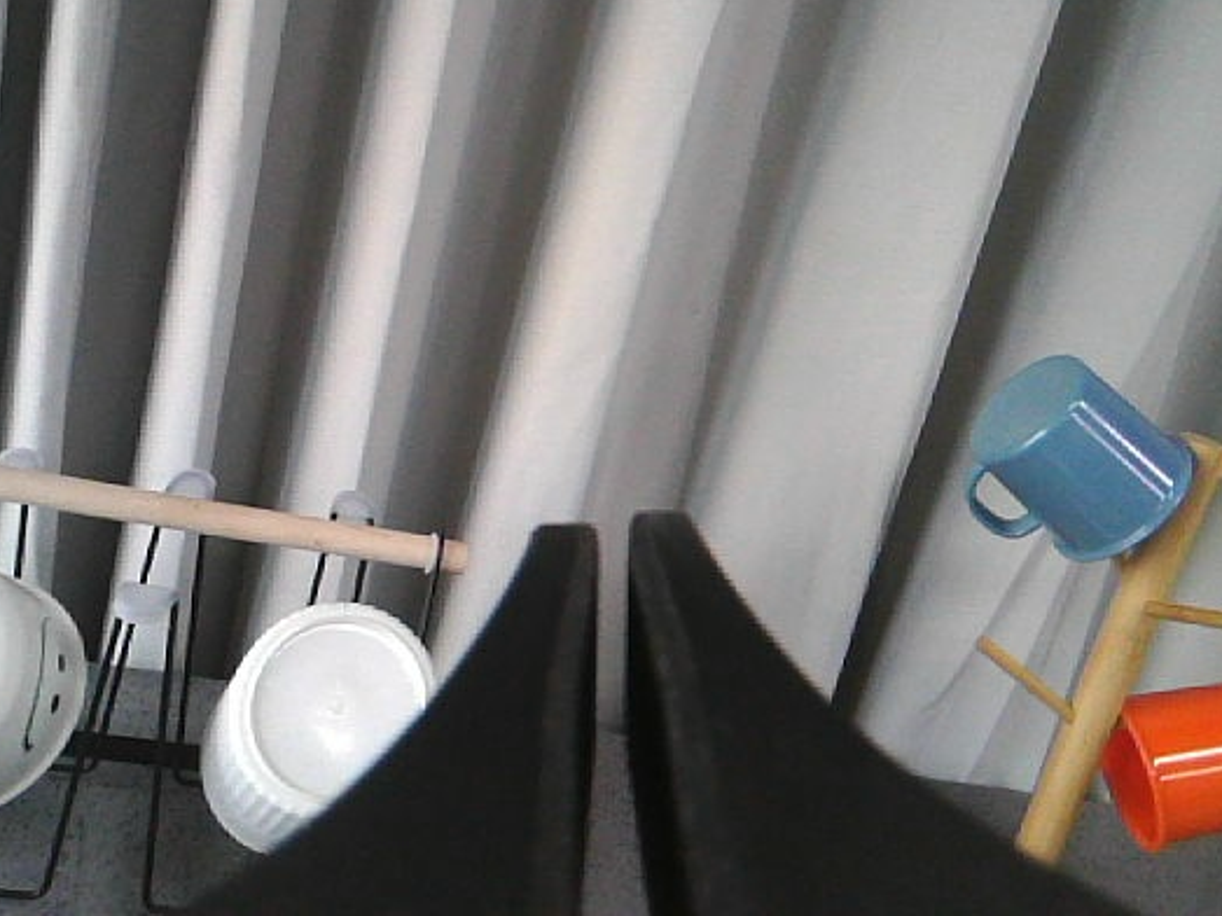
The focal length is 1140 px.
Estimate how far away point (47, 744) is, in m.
0.419
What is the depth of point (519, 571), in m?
0.100
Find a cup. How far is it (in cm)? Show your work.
Location: (1099, 477)
Edges: (987, 407), (1149, 534)
Size in the image = √((1149 - 987)² + (534 - 407)²) = 206 px
Real size ≈ 10.0 cm
Depth = focal length · real size / size in the image = 1140 · 10.0 / 206 = 55.3 cm
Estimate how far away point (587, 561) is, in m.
0.101
